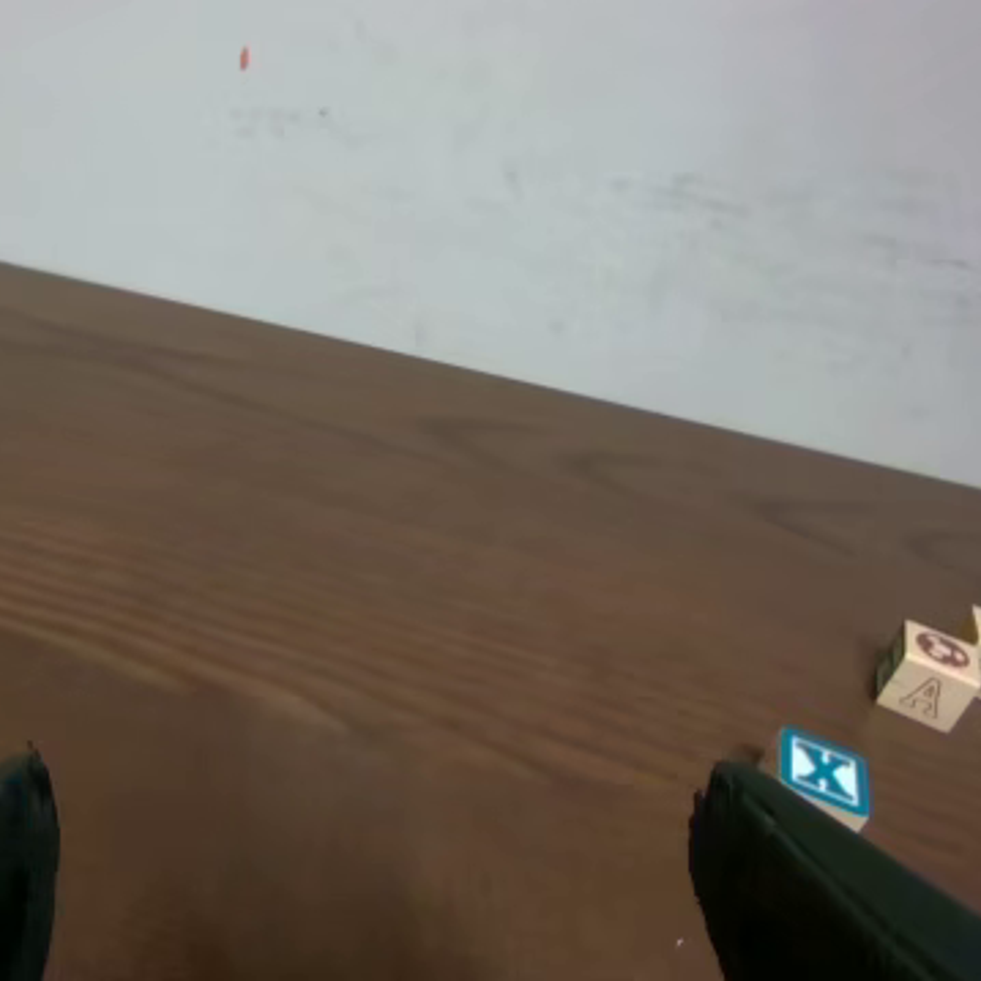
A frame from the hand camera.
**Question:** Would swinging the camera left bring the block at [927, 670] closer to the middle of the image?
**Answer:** No

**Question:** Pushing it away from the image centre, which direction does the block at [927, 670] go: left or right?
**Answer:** Right

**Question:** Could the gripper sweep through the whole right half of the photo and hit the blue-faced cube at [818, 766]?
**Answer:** Yes

